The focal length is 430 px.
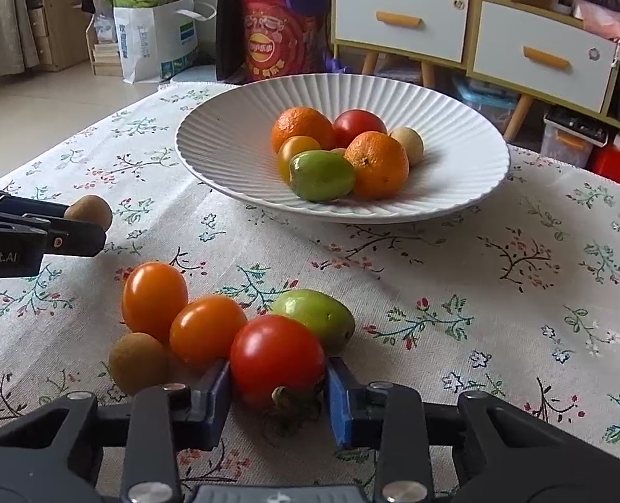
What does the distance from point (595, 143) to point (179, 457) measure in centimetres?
113.2

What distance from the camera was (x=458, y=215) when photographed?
256mm

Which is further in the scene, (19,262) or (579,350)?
(579,350)

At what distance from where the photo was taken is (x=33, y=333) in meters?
0.179

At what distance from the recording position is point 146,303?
16.9cm

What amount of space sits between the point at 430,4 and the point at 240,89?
0.859 meters

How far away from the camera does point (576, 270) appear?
0.740 ft

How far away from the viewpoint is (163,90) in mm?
438

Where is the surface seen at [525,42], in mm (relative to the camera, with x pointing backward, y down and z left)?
(-863, -507, -531)

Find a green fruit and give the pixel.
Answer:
(318, 317)

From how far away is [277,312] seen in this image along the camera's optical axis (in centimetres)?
17.5

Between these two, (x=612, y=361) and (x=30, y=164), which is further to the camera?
(x=30, y=164)

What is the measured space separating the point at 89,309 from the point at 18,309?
45 millimetres

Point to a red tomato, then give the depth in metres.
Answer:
(278, 359), 0.125 metres

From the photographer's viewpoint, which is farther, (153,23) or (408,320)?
(153,23)

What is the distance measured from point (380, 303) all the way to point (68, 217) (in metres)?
0.163

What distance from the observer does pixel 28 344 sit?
0.569 feet

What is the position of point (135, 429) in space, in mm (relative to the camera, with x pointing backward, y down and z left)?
(-71, 33, 33)

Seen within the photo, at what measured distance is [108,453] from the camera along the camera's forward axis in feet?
0.430

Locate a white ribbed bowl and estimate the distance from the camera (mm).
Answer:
(466,176), 234 mm
